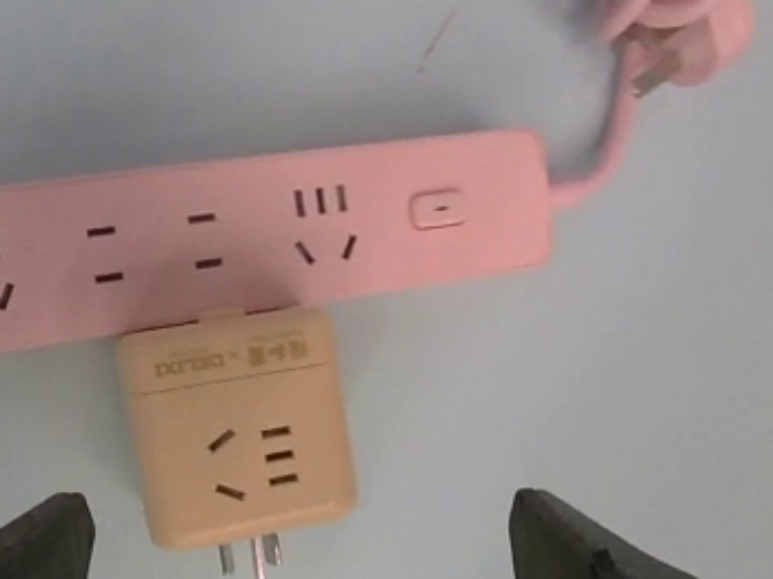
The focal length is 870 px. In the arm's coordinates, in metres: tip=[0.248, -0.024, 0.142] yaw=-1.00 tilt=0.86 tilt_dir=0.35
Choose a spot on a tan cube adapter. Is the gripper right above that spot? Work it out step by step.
Tan cube adapter: pixel (241, 429)
Going straight down, the gripper lands at: (223, 449)
Offset right in the image ~ 0.005 m
Offset up in the image ~ 0.005 m
Image right, in the arm's axes = (cos(yaw), sin(yaw)) = (cos(-1.00), sin(-1.00)) = (0.540, -0.841)
Image up, in the arm's axes = (-sin(yaw), cos(yaw)) = (0.841, 0.540)
Move = offset right * image right + offset up * image up = 0.005 * (0.540, -0.841) + 0.005 * (0.841, 0.540) = (0.007, -0.002) m
Goal = tip + move = (0.248, -0.024) + (0.007, -0.002) = (0.255, -0.026) m
Length of the move = sqrt(0.007**2 + (-0.002)**2) = 0.007 m
Lined up (within 0.02 m)? 0.007 < 0.02, so yes
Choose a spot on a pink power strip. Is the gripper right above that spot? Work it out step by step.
Pink power strip: pixel (201, 245)
Going straight down, the gripper lands at: (223, 449)
Offset right in the image ~ -0.001 m
Offset up in the image ~ 0.055 m
Image right, in the arm's axes = (cos(yaw), sin(yaw)) = (cos(-1.00), sin(-1.00)) = (0.540, -0.841)
Image up, in the arm's axes = (-sin(yaw), cos(yaw)) = (0.841, 0.540)
Move = offset right * image right + offset up * image up = -0.001 * (0.540, -0.841) + 0.055 * (0.841, 0.540) = (0.046, 0.031) m
Goal = tip + move = (0.248, -0.024) + (0.046, 0.031) = (0.294, 0.007) m
Length of the move = sqrt(0.046**2 + 0.031**2) = 0.055 m
Lined up (within 0.02 m)? 0.055 >= 0.02, so no
